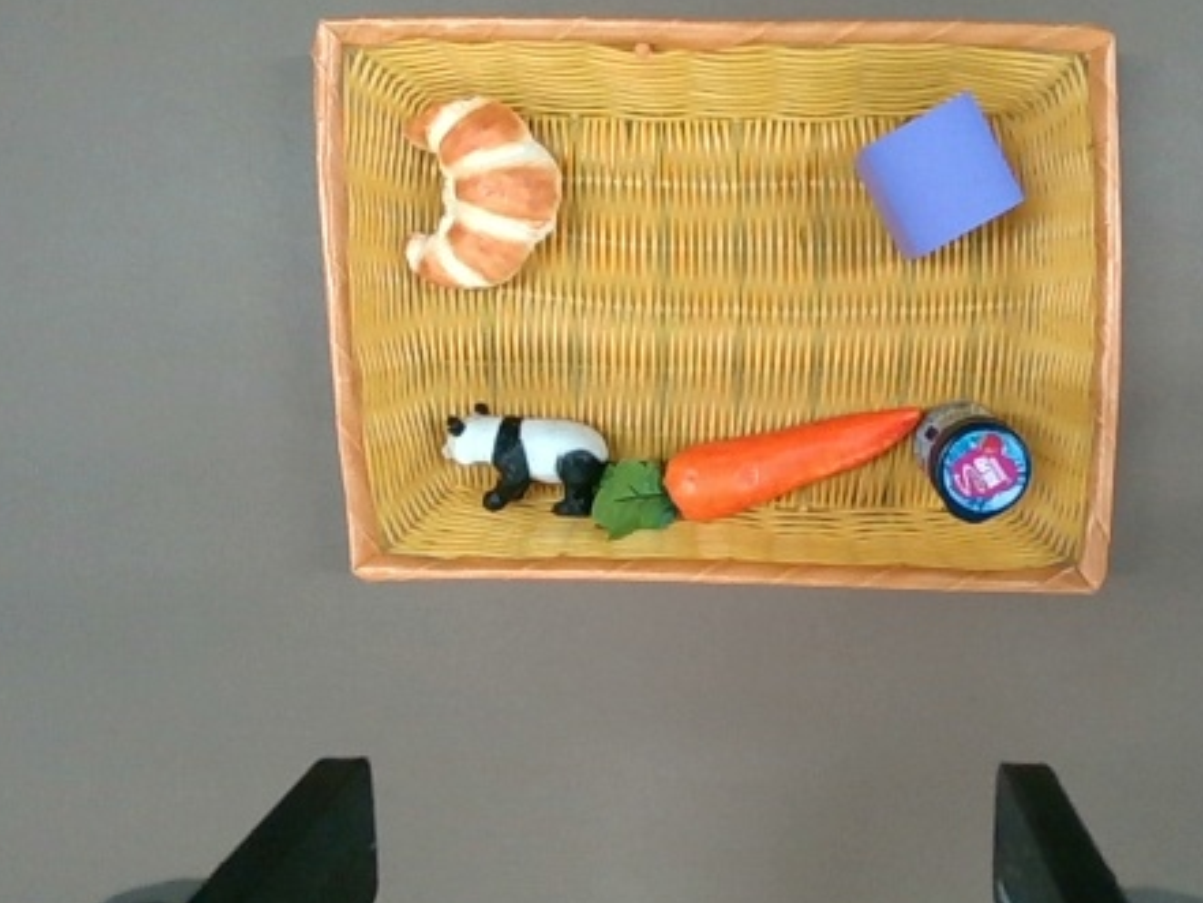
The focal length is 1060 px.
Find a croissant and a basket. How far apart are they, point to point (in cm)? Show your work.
Croissant: pixel (503, 175), depth ≈ 53.5 cm
Basket: pixel (721, 290), depth ≈ 58.8 cm
Gap across the image ≈ 12.1 cm
Depth gap = 58.8 - 53.5 = 5.3 cm
Straight-line distance = √(gap across the image² + depth gap²) = √(12.1² + 5.3²) = 13.2 cm
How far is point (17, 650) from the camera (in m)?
0.62
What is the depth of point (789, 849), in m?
0.63
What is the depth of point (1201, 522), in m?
0.60
